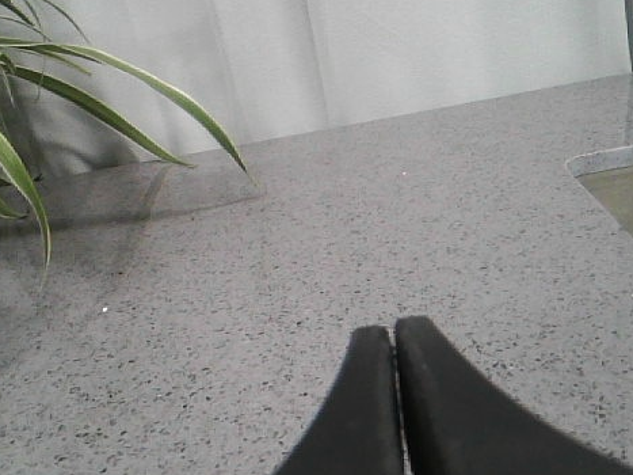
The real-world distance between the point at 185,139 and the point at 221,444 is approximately 43 cm.
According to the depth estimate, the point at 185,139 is 66 cm from the camera.
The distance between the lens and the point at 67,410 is 31 cm.
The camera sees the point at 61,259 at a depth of 47 cm.
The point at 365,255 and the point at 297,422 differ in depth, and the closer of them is the point at 297,422.
